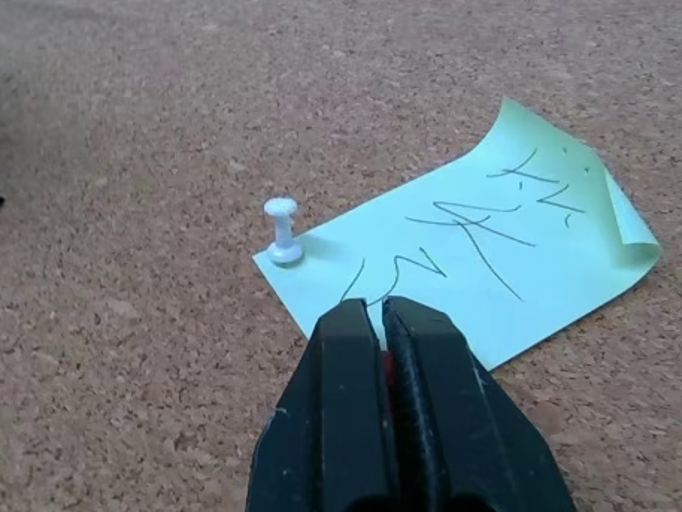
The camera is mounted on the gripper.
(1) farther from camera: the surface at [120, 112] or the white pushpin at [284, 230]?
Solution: the surface at [120, 112]
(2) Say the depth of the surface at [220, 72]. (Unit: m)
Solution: ~0.186 m
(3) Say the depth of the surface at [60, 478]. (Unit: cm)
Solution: ~9.6 cm
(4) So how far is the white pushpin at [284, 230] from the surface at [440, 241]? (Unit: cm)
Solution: ~3.4 cm
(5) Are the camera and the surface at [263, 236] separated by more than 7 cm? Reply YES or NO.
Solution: YES
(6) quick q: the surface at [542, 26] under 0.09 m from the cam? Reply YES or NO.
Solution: NO
